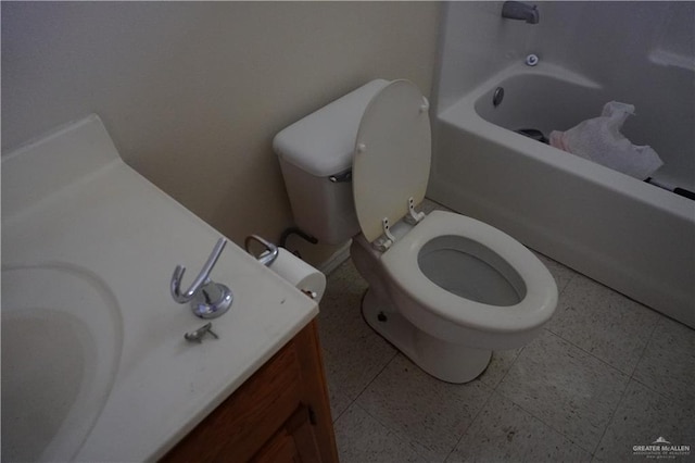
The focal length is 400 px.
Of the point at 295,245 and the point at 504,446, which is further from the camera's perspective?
the point at 295,245

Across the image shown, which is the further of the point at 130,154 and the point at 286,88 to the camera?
the point at 286,88

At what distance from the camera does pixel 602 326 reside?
1388 mm

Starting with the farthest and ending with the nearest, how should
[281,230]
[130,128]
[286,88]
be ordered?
1. [281,230]
2. [286,88]
3. [130,128]

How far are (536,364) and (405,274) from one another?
0.62 m

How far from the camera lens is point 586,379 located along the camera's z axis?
1.26m

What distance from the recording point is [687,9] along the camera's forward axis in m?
1.52

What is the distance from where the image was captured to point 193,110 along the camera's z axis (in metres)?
0.86

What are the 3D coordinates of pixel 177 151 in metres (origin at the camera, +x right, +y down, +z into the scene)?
(-0.38, -0.18, 0.88)

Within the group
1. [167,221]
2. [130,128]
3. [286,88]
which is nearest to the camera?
[167,221]

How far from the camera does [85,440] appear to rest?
0.41 m

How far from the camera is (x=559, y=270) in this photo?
1.58 metres

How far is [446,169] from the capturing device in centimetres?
172

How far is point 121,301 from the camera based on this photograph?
21.4 inches

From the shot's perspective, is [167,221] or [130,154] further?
[130,154]

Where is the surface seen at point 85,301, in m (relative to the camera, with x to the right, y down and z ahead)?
(-0.37, 0.10, 0.56)

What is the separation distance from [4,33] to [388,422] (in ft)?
4.03

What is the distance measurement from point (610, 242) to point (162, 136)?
1453 mm

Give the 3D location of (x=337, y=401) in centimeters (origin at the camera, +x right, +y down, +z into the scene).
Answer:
(-3, 54, 125)

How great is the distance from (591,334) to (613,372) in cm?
14

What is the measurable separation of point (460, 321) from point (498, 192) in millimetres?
825

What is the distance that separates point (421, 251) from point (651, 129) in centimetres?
135

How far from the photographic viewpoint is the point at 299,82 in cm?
105
